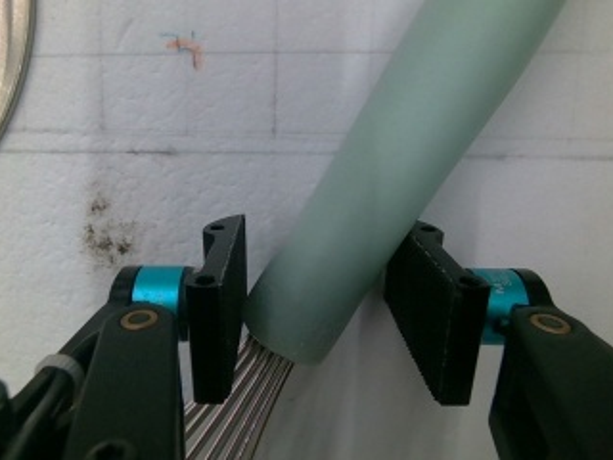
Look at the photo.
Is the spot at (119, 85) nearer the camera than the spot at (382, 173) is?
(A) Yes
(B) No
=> (B) No
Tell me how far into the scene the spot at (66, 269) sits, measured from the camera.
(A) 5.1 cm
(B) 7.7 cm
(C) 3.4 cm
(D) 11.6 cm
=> (D) 11.6 cm
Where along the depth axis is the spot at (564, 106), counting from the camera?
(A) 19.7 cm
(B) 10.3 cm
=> (B) 10.3 cm
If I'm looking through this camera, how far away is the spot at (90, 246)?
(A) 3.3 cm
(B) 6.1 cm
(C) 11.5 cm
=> (C) 11.5 cm
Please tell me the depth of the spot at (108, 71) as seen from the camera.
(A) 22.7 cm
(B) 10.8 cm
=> (B) 10.8 cm
